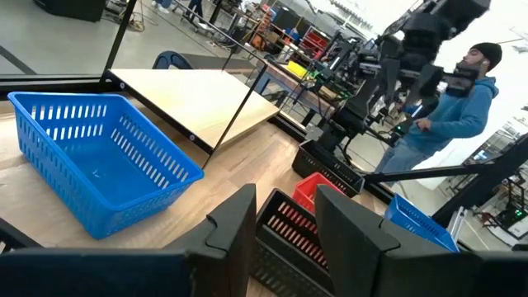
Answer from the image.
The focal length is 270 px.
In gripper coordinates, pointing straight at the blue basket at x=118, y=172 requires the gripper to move down.
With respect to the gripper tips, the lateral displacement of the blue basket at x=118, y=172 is 7 inches left.
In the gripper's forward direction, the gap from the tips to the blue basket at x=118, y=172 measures 7 inches.
